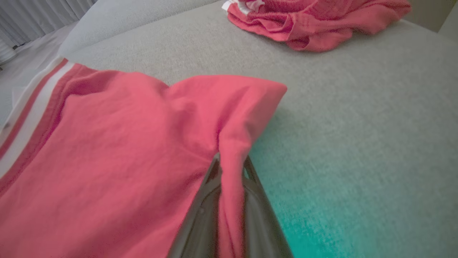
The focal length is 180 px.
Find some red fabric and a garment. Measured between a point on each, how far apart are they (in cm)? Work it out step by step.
Red fabric: at (313, 24), depth ≈ 16.8 cm
Garment: at (96, 115), depth ≈ 12.1 cm
Offset across the image ≈ 20.0 cm
Depth offset = 16.8 − 12.1 = 4.7 cm
Straight-line distance = √(offset across the image² + depth offset²) = √(20.0² + 4.7²) = 20.5 cm
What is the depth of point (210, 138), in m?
0.106
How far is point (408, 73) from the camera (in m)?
0.136
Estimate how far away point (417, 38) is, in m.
0.160
